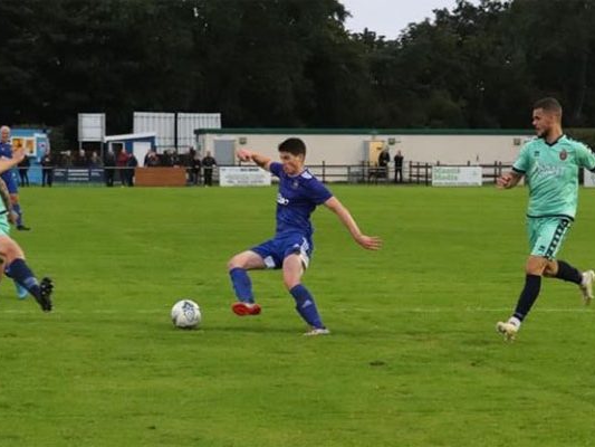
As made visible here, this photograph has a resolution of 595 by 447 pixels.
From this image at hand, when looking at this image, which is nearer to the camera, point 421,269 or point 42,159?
point 421,269

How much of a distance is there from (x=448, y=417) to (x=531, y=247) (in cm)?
445

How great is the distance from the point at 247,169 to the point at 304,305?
54358 mm

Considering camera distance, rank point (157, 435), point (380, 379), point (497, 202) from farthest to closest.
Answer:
point (497, 202) → point (380, 379) → point (157, 435)

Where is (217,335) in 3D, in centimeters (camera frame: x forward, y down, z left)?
(1339, 106, 76)

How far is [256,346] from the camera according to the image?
12.6 metres

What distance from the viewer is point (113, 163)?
2734 inches

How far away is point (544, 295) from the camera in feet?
57.6

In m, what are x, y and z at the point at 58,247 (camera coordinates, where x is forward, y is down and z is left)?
(25.46, 0.43, 4.31)

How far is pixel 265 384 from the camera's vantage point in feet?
34.6

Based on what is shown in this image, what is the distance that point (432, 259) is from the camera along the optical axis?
915 inches

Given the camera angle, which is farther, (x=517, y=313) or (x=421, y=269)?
(x=421, y=269)

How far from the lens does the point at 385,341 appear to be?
514 inches

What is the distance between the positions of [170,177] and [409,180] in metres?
15.8

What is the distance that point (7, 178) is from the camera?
1032 inches

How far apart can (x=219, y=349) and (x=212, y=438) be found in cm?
380

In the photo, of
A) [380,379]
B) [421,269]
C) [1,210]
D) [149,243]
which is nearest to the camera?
[380,379]

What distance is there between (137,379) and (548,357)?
3.63m

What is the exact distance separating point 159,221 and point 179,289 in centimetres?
1668

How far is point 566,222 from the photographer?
1349 cm

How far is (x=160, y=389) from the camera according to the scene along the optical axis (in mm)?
10291

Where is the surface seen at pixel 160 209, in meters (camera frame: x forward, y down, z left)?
(41.26, -0.41, 4.02)

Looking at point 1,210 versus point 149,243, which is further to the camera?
point 149,243
